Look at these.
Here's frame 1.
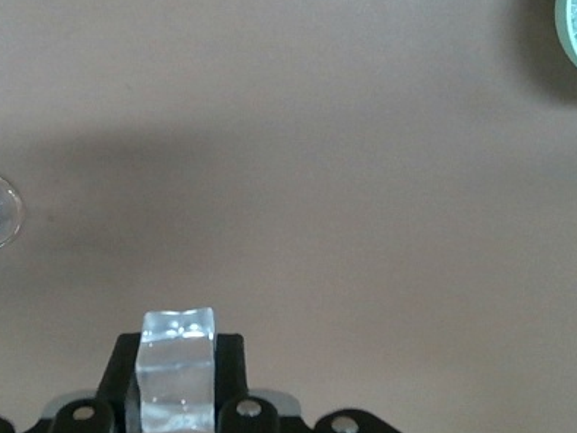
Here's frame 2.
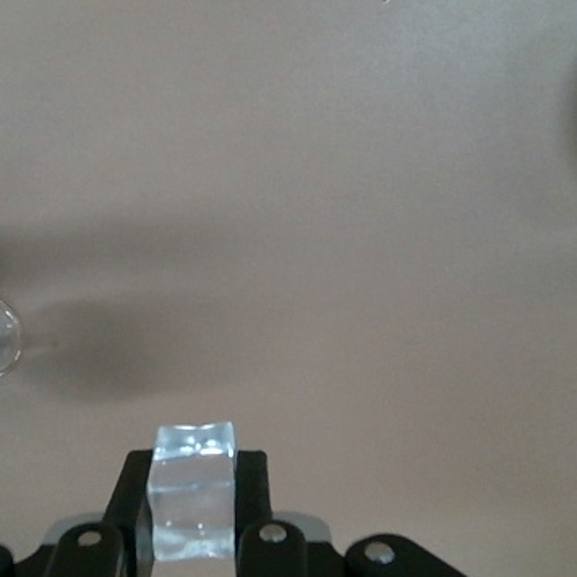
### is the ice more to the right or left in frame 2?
Left.

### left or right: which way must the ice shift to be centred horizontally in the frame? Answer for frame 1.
Right.

